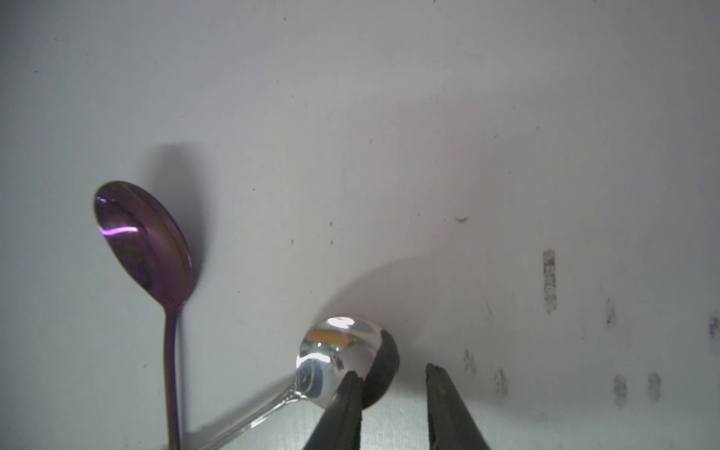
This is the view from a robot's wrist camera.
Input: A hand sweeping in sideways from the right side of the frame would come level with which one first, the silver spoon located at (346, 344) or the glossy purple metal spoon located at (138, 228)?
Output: the silver spoon
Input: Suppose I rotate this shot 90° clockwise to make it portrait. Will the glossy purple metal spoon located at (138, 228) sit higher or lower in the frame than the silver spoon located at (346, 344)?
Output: higher
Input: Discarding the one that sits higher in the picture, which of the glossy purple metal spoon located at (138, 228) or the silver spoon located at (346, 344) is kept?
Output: the silver spoon
